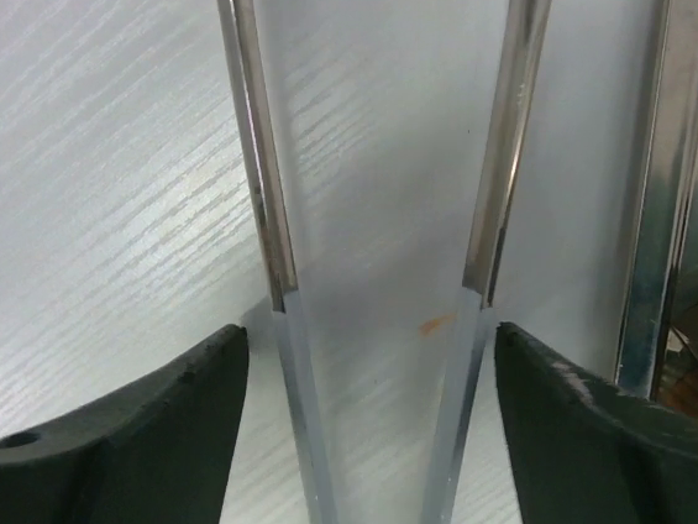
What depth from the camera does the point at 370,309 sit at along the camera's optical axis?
0.498 ft

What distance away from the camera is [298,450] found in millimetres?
160

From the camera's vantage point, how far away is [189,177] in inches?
5.81

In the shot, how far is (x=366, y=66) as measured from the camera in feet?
0.46

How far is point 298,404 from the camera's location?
6.19 inches

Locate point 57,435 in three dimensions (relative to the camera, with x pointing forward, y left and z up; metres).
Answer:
(0.078, 0.042, -0.025)

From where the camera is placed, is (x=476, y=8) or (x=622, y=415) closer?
(x=622, y=415)

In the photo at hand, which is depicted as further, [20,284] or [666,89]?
[20,284]

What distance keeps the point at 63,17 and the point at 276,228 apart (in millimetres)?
76

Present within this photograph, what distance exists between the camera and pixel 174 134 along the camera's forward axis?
14.6 cm

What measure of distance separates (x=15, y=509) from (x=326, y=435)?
11.1 cm

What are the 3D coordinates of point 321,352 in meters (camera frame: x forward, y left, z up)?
(0.154, 0.008, -0.026)

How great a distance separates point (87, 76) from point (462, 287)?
11.6 cm

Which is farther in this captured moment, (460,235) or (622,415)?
(460,235)

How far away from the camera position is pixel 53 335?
15.6cm

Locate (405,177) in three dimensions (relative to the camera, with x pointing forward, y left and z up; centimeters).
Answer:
(14.5, -1.6, 2.3)

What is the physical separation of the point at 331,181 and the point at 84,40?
7.4 centimetres

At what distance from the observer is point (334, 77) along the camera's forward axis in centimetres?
14.2

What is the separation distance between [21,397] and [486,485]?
140mm

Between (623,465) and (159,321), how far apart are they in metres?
0.12

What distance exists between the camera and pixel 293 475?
16.1cm

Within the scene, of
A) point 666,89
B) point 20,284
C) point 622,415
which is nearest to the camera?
point 622,415

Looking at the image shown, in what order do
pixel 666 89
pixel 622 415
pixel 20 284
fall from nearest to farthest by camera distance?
pixel 622 415 → pixel 666 89 → pixel 20 284
